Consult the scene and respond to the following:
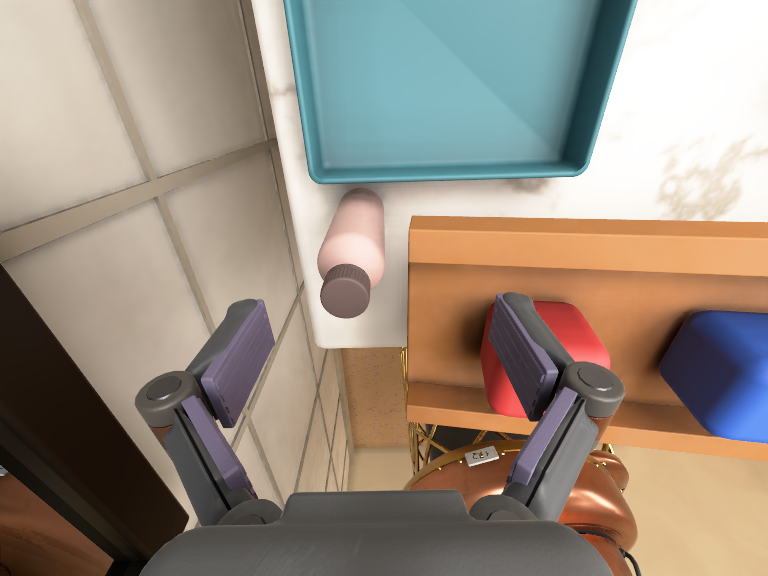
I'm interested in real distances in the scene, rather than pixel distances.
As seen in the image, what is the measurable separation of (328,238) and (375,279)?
0.032 metres

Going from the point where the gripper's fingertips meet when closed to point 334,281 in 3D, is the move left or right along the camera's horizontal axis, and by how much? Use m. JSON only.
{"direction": "left", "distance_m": 0.019}

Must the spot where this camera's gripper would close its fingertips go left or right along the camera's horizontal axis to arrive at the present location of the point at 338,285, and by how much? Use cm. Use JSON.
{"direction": "left", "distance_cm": 1.8}

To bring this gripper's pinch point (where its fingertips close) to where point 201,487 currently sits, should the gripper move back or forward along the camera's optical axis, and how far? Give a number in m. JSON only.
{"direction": "back", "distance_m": 0.064}

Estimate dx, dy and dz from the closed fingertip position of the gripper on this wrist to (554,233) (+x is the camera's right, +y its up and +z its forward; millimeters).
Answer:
(78, 38, 4)

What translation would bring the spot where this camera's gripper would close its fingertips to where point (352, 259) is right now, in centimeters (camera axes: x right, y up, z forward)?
(-1.4, 2.7, 1.2)

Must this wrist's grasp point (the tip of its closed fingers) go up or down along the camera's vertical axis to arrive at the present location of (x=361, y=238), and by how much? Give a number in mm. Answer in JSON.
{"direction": "up", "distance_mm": 38}

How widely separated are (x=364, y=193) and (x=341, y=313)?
114 millimetres

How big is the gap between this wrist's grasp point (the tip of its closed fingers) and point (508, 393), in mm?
79

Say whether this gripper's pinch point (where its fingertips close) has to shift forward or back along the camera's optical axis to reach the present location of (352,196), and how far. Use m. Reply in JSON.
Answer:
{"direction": "forward", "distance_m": 0.080}

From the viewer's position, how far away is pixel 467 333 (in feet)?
0.671

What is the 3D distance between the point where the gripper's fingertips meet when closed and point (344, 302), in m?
0.017

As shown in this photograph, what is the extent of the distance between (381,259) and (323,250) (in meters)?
0.030

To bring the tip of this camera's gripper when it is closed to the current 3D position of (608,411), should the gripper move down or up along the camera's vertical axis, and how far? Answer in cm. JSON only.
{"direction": "down", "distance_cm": 2.0}

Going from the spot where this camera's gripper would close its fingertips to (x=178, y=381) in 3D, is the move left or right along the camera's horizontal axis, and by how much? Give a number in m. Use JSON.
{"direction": "left", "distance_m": 0.058}

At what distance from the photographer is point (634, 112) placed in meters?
0.213

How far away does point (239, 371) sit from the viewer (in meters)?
0.107

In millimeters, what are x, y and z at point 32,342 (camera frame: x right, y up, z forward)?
(-201, -31, 177)

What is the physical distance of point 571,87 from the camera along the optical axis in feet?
0.659

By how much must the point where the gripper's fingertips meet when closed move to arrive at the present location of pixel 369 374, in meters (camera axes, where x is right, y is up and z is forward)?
(-0.075, -0.440, 1.490)
